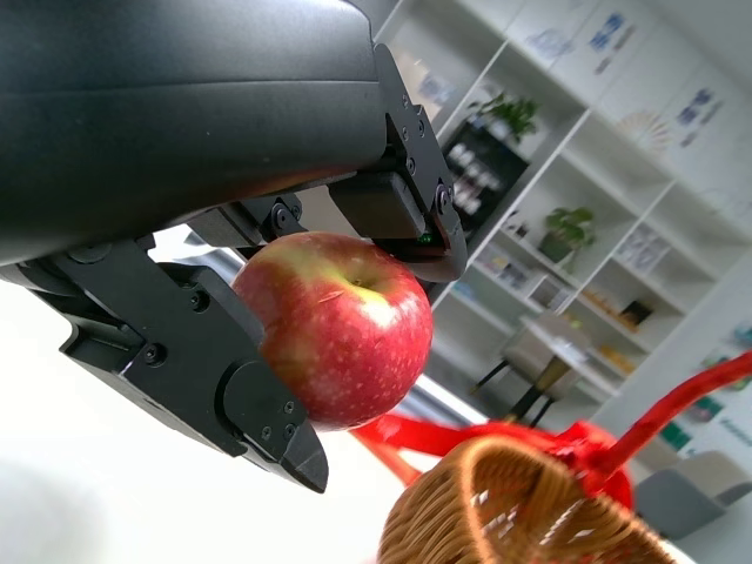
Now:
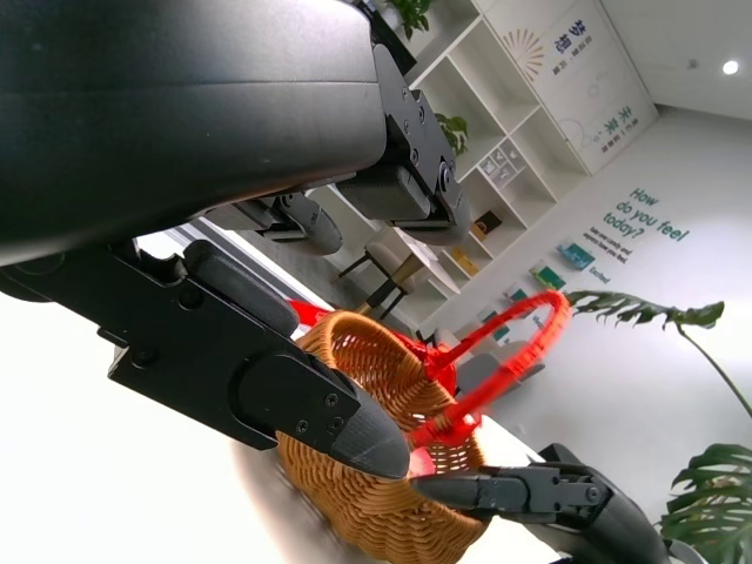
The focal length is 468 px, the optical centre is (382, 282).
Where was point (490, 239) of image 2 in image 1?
[643, 330]
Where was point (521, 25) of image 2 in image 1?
[635, 108]
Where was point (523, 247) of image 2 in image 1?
[686, 336]
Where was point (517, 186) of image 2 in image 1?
[664, 269]
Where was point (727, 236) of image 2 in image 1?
out of view
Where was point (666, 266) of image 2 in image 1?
out of view
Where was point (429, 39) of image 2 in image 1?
[539, 141]
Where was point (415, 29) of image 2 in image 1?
[523, 136]
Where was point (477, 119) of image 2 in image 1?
[603, 207]
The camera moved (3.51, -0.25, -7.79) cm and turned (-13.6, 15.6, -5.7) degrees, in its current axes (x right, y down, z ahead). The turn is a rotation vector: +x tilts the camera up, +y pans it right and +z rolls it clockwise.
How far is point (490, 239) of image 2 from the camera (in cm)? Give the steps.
Match in image 1: (643, 330)
Lens distortion: small
Without the rotation = (643, 330) rotated by (13.6, -15.6, 5.7) degrees = (494, 236)
Shift in x = 494 - 490 = 4 px, too small to triangulate
Depth ~ 451.5 cm
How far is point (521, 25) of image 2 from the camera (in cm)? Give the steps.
Match in image 1: (635, 108)
Lens distortion: small
Without the rotation = (635, 108) rotated by (13.6, -15.6, 5.7) degrees = (527, 17)
Shift in y = 17 - 25 = -8 px, too small to triangulate
Depth ~ 342.1 cm
